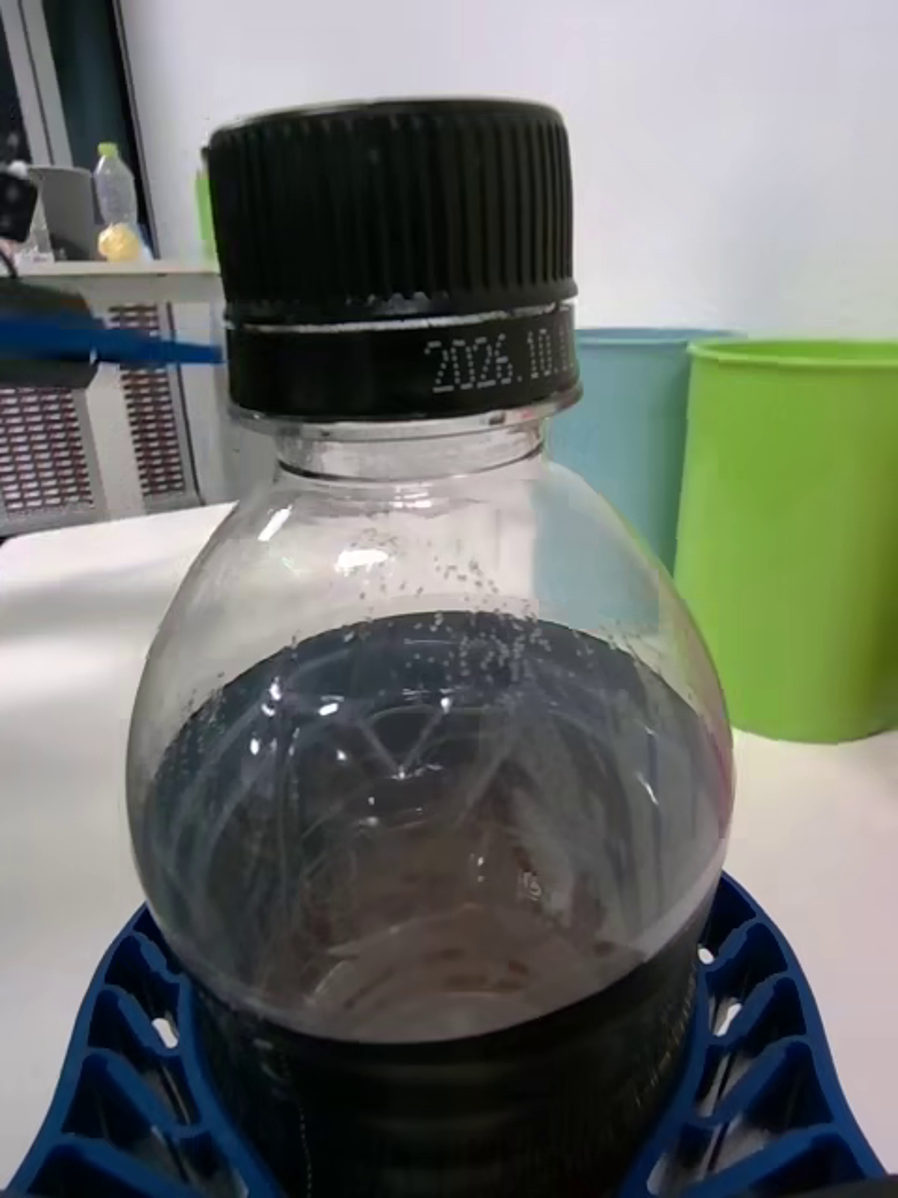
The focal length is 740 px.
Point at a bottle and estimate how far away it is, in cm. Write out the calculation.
Location: (116, 193)
Edge pixels: (97, 203), (134, 200)
Apparent size = sqrt((134 - 97)^2 + (203 - 200)^2) = 37 px
Physical size ≈ 6.8 cm
Distance from the camera = focal length * physical size / apparent size = 740 * 6.8 / 37 = 136.0 cm
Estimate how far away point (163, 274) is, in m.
1.395
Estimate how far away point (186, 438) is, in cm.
344.1
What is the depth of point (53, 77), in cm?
240.5
